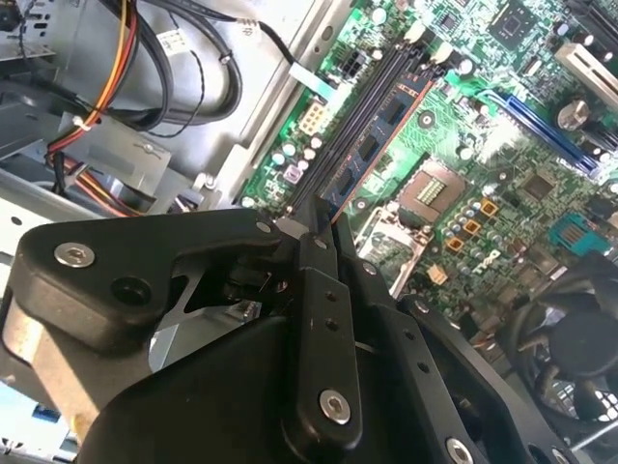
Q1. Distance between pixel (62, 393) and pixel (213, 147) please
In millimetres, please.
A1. 235 millimetres.

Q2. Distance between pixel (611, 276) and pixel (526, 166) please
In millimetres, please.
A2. 92 millimetres.

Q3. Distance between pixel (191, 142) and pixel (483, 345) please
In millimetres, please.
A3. 280 millimetres.

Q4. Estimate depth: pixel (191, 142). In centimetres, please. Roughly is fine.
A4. 28 centimetres.

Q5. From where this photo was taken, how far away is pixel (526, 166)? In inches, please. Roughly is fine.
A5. 11 inches.

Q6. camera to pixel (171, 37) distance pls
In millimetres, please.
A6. 235 millimetres.

